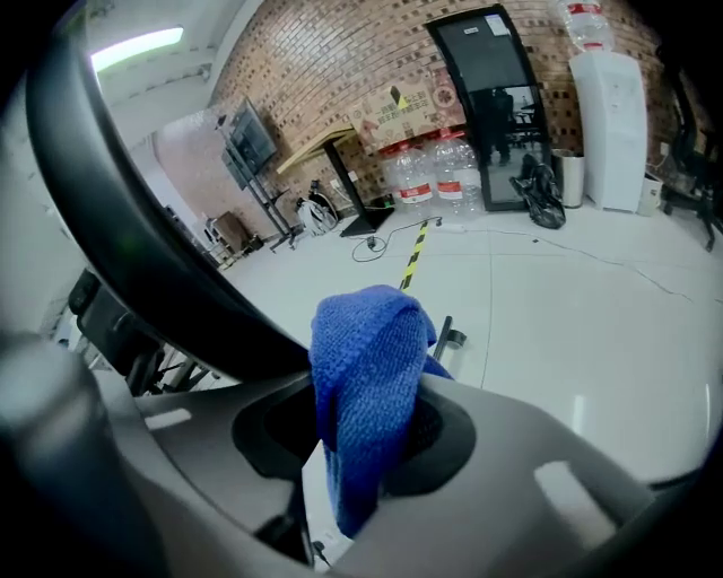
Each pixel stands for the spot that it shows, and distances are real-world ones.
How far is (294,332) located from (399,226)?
950 millimetres

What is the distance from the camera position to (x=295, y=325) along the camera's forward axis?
2.925 feet

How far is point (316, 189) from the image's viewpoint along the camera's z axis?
169.1 cm

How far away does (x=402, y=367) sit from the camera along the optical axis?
6.8 centimetres

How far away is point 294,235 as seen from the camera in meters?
2.014

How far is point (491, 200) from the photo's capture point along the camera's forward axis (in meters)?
0.729

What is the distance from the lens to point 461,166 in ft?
2.235

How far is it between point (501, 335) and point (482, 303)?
13.0cm

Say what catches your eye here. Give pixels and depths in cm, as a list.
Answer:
- cloth (367,384): 6.3 cm

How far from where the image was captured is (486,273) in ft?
1.837

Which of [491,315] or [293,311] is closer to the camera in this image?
[491,315]

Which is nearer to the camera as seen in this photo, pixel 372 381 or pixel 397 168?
pixel 372 381

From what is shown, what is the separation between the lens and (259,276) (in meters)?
1.886

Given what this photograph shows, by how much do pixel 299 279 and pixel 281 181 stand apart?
60.61 inches

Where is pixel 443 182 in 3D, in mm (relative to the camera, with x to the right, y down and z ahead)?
(461, -556, 774)

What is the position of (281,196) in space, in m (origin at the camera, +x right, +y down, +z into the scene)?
(-1.035, -1.248, 2.120)

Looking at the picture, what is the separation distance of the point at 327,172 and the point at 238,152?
3.649 feet

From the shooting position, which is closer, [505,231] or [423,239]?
[505,231]
